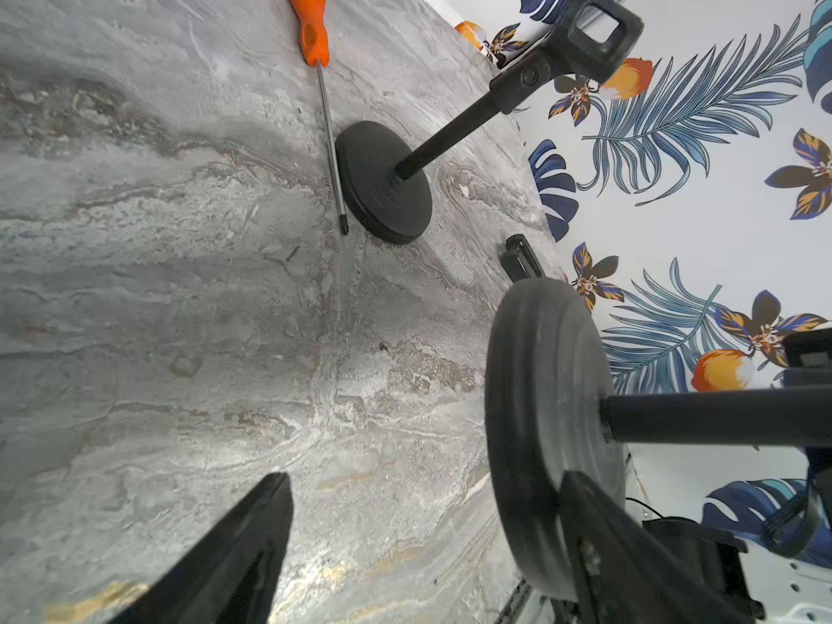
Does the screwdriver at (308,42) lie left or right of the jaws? In the photo, the screwdriver at (308,42) is found to the left of the gripper.
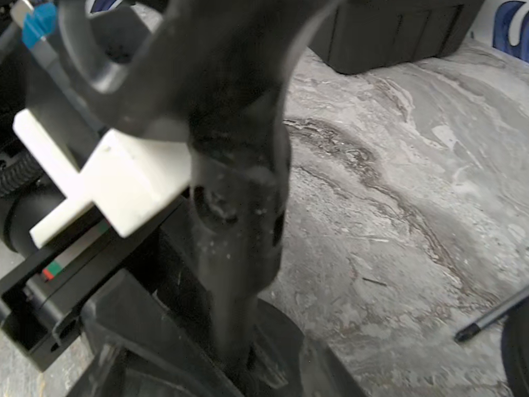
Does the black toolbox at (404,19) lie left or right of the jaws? In the photo, the black toolbox at (404,19) is found to the right of the gripper.
